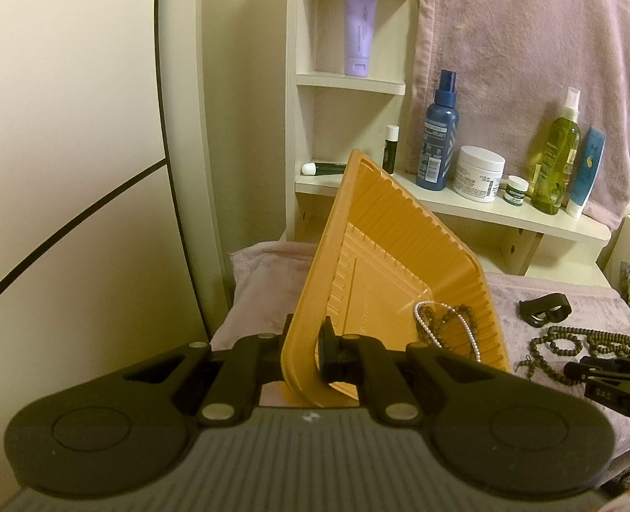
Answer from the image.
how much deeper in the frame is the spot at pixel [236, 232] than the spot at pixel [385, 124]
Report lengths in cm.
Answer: 16.6 centimetres
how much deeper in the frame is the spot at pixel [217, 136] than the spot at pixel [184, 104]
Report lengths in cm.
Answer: 6.6 centimetres
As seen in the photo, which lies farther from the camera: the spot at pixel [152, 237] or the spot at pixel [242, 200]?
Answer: The spot at pixel [242, 200]
